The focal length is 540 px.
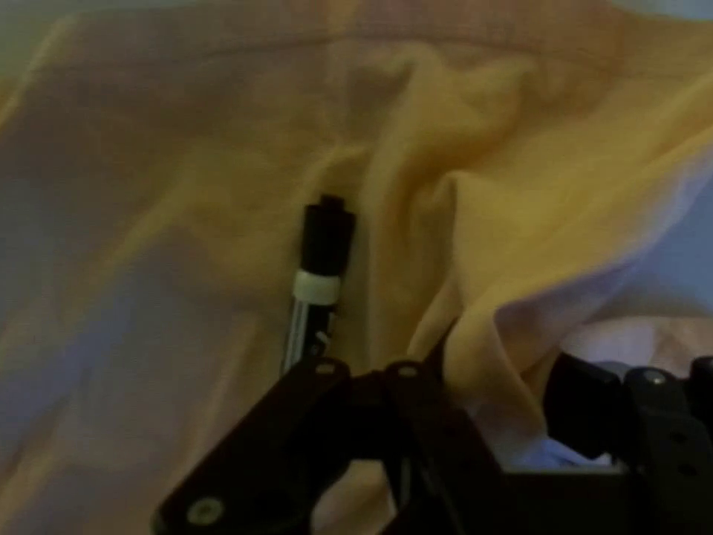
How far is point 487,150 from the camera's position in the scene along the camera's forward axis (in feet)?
0.623

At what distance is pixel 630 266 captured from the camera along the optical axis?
153mm

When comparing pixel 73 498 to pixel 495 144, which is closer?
pixel 495 144

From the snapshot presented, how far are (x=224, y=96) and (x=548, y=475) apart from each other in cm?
17.7

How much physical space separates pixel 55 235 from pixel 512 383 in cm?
20.1

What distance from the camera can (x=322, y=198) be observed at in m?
0.206

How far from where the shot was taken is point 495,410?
0.102 metres

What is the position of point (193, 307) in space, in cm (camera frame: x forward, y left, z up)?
(23.3, 6.9, -1.7)

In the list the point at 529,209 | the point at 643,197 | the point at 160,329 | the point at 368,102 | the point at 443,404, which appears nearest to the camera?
the point at 443,404

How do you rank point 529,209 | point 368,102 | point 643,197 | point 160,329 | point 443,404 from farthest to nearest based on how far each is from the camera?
point 160,329, point 368,102, point 529,209, point 643,197, point 443,404

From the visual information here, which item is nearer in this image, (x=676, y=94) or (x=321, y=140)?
(x=676, y=94)

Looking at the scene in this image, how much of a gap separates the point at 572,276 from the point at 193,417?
0.176 meters

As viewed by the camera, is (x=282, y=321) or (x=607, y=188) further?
(x=282, y=321)

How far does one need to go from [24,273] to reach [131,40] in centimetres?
11.2

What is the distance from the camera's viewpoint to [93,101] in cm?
21.6

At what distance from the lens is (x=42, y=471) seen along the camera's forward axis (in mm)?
268

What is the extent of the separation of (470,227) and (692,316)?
3.31 inches

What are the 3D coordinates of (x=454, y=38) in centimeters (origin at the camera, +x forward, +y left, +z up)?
(18.7, -3.4, 7.9)

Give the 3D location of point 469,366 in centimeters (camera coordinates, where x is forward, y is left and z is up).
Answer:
(13.4, -2.8, -2.5)

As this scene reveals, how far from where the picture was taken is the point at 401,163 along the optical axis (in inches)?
7.57

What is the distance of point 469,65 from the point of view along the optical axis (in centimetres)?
18.9

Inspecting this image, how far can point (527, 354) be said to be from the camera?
148mm

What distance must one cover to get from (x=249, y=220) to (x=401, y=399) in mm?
125
